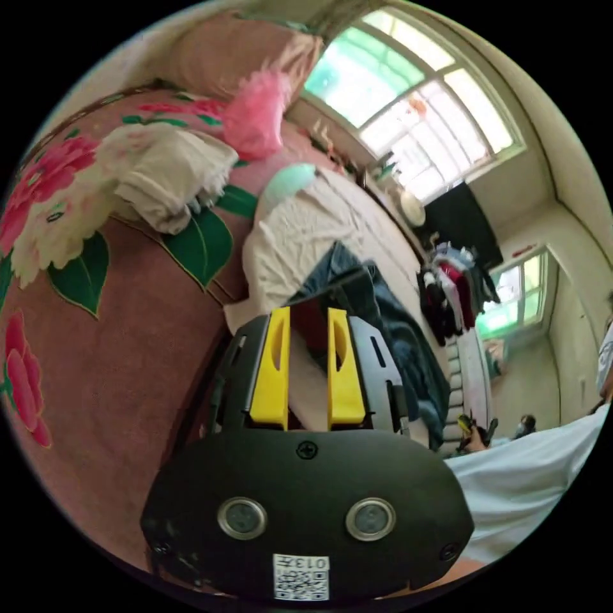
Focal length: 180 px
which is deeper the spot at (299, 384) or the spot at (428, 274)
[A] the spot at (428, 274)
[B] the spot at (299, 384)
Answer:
[A] the spot at (428, 274)
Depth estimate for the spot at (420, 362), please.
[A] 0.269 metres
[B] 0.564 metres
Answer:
[B] 0.564 metres
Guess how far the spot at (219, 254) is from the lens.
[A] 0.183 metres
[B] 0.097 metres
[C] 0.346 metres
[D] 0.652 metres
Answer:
[C] 0.346 metres
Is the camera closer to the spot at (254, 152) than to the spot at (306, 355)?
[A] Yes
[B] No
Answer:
[B] No
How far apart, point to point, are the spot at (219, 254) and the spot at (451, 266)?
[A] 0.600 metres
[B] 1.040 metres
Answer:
[B] 1.040 metres
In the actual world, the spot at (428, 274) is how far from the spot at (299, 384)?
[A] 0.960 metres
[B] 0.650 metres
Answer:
[A] 0.960 metres
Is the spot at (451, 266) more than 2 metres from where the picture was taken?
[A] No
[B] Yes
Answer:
[A] No
